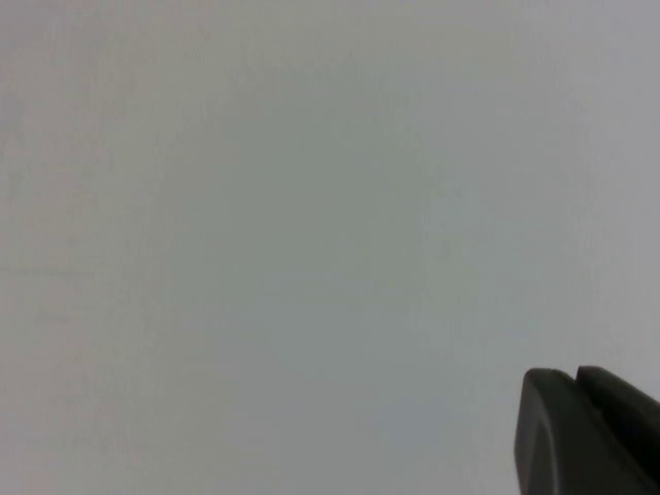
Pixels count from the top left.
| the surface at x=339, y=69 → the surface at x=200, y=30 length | 8.3 cm. |
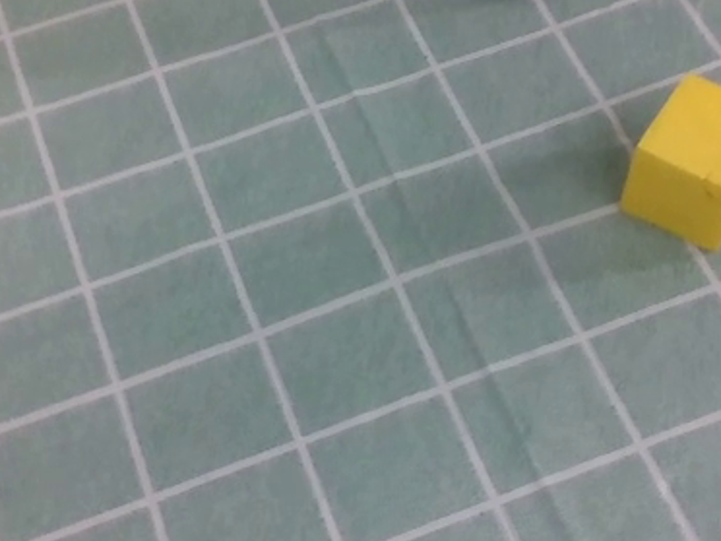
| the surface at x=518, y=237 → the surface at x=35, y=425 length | 17.8 cm. |
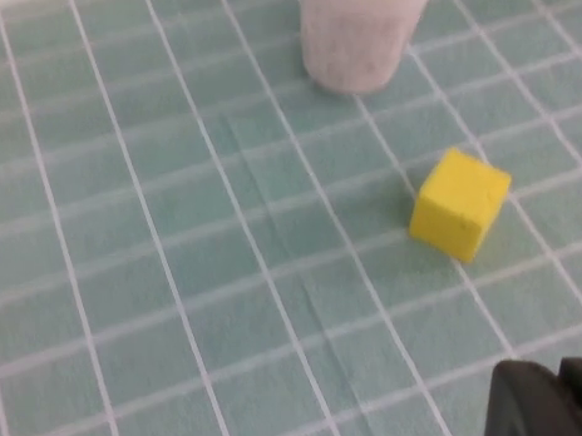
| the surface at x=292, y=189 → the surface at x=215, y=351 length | 11.4 cm. |
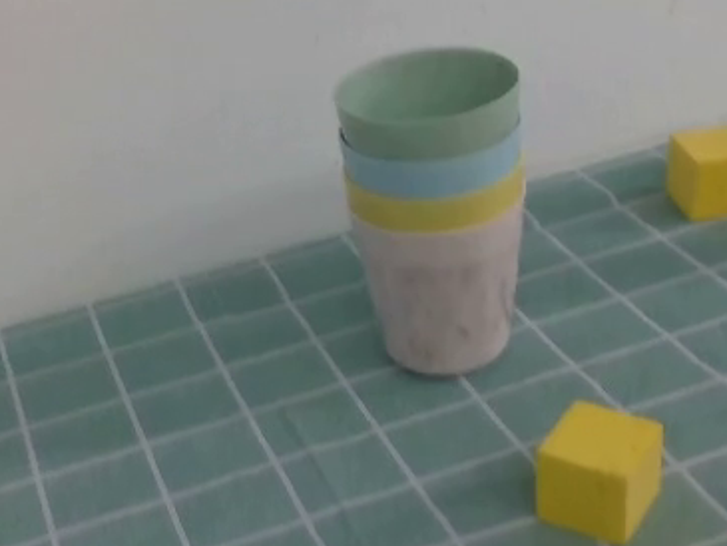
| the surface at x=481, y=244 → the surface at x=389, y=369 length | 9.6 cm. |
